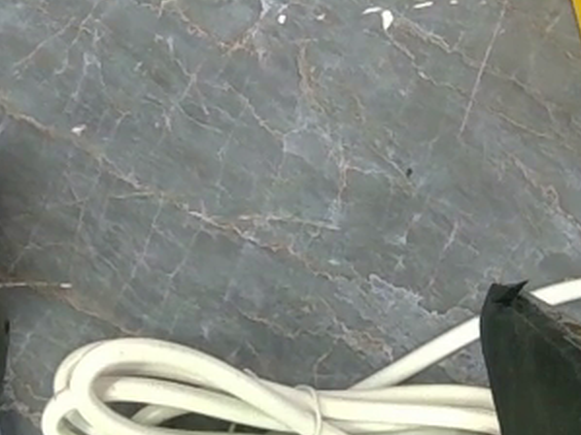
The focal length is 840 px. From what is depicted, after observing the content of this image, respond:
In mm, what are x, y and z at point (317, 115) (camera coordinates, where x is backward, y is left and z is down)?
(-317, -10, -38)

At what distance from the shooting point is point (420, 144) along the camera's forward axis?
0.323 meters

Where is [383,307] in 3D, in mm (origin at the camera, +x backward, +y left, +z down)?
(-303, -33, 32)

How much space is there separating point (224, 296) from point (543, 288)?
11.8 cm

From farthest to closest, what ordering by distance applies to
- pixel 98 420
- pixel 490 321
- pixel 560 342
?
pixel 98 420
pixel 490 321
pixel 560 342

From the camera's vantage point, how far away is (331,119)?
318 millimetres

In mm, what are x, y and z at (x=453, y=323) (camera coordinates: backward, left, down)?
(-307, -59, 38)

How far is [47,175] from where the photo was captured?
291 mm

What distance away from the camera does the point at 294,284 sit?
0.980 feet

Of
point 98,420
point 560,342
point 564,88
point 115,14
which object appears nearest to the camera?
point 560,342

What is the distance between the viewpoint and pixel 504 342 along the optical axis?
14.0 centimetres

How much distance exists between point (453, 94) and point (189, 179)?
11.0 centimetres

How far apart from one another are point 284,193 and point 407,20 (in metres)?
0.090

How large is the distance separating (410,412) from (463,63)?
0.471 ft

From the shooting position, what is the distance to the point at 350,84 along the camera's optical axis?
0.323 m

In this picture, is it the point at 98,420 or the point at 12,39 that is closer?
the point at 98,420

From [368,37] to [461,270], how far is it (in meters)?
0.097

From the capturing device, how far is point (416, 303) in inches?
12.04

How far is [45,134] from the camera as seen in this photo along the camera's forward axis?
0.295m

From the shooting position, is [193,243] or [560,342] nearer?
[560,342]

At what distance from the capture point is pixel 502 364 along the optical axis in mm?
140

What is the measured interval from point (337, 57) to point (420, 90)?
35mm
